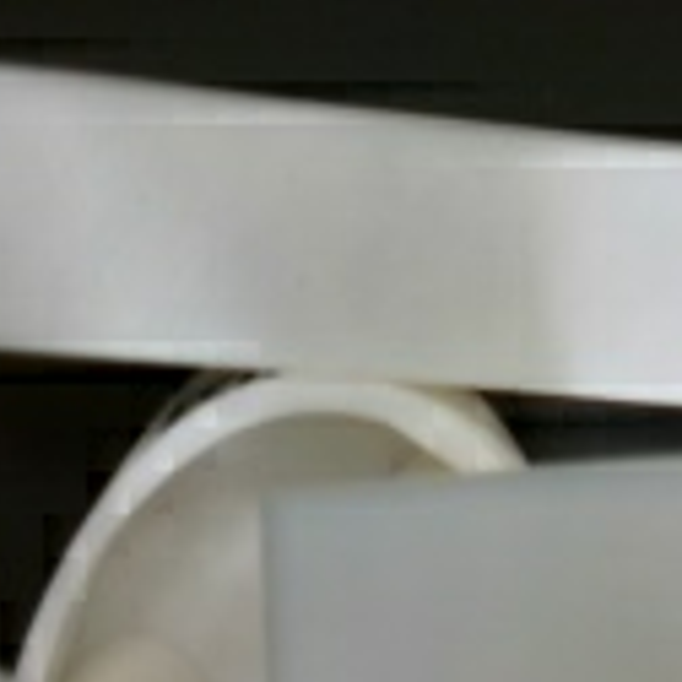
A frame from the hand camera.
Determine whether the spot at 73,473 or the spot at 13,175 is closer to the camera. Reply in plain English. The spot at 13,175, I think.
What's the distance to the spot at 619,359 from the camera position? (Unit: centimeters) Reply in plain English. Depth: 11.9 centimeters.
Estimate the distance between the camera and the spot at 652,435. (Unit: centimeters) Reply in plain English. It's 15.0 centimeters away.
